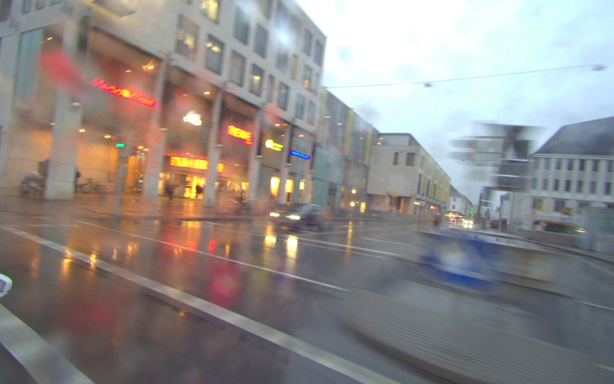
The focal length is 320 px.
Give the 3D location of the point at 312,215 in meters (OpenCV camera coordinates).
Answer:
(0.21, 0.77, 17.48)

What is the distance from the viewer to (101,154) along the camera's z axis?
2389 cm

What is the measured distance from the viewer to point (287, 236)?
13.4m

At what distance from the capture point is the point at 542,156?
51.5 meters

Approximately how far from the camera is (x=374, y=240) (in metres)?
15.3

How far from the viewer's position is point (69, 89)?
16538mm

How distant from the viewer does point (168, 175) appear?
34711mm

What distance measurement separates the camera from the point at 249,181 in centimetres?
2978

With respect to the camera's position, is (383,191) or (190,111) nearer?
(190,111)

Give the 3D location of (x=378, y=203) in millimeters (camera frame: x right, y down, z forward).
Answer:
(15092, 548, 68118)

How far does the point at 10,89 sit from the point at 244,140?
17.9m

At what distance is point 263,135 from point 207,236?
10478 mm

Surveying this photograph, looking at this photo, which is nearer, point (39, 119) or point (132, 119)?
point (39, 119)

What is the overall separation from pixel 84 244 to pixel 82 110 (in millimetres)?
10706

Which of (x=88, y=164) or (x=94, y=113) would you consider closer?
(x=94, y=113)

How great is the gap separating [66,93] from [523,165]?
23039 mm

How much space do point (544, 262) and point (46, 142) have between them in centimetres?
2662

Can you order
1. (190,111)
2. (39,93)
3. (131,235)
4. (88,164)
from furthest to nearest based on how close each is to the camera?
(190,111) > (88,164) > (39,93) > (131,235)

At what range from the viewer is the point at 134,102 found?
22.8 metres

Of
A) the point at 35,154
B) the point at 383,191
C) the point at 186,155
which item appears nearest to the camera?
the point at 35,154

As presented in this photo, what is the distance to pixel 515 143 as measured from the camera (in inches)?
262

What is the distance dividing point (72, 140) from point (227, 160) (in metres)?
15.5

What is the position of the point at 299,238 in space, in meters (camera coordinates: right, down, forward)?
(-0.38, 1.48, 12.93)
